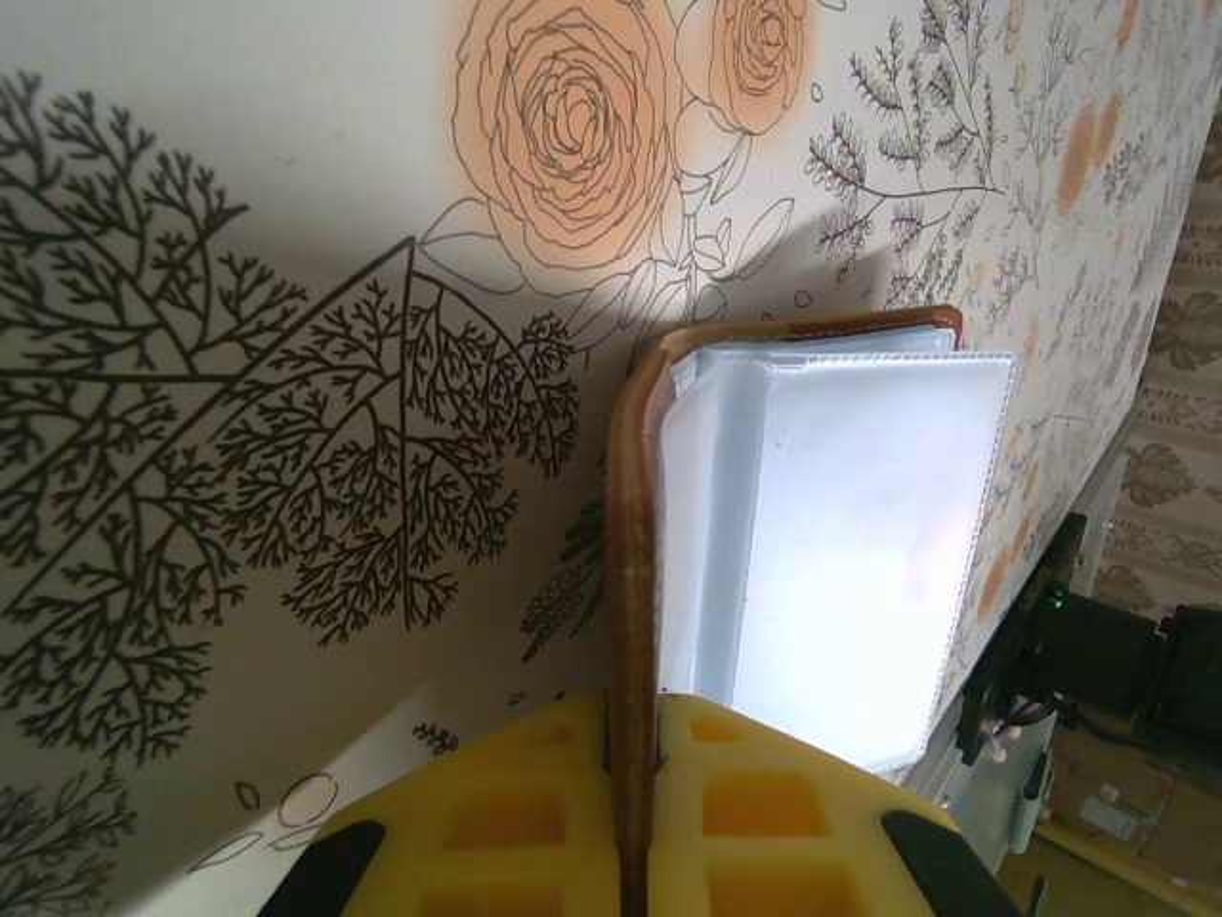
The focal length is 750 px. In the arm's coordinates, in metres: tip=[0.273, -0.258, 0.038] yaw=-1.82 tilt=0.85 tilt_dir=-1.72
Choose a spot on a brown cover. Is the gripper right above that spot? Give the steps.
Brown cover: pixel (634, 587)
Going straight down, the gripper lands at: (500, 652)
Error right in the image ≈ -0.007 m (as if seen from straight overhead; perspective puts the point's pixel right of the landing spot)
Error up in the image ≈ 0.026 m
Image right, in the arm's axes = (cos(yaw), sin(yaw)) = (cos(-1.82), sin(-1.82)) = (-0.247, -0.969)
Image up, in the arm's axes = (-sin(yaw), cos(yaw)) = (0.969, -0.247)
Move = error right · image right + error up · image up = -0.007 · (-0.247, -0.969) + 0.026 · (0.969, -0.247) = (0.027, 0.000) m
Goal = tip + move = (0.273, -0.258) + (0.027, 0.000) = (0.300, -0.258) m
Distance to move = √(0.027² + 0.000²) = 0.027 m
Lined up (within 0.02 m)? 0.027 ≥ 0.02, so no
